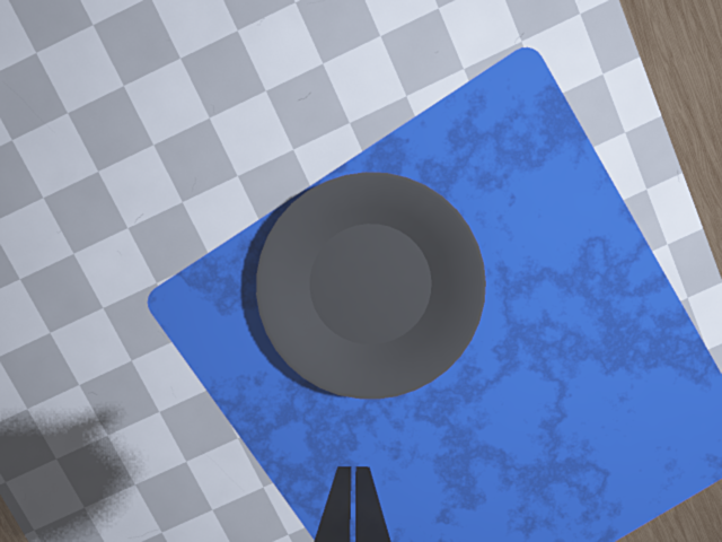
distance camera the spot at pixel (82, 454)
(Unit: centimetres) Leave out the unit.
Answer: 33
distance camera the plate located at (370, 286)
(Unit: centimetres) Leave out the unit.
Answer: 32
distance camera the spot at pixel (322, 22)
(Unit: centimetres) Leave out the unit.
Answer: 30
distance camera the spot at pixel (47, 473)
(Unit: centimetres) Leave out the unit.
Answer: 34
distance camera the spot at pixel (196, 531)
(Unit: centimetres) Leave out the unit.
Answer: 34
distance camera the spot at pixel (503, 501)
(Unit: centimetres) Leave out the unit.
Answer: 34
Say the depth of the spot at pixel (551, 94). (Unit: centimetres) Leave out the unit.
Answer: 31
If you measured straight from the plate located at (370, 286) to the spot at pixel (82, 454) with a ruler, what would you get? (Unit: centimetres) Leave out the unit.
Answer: 23
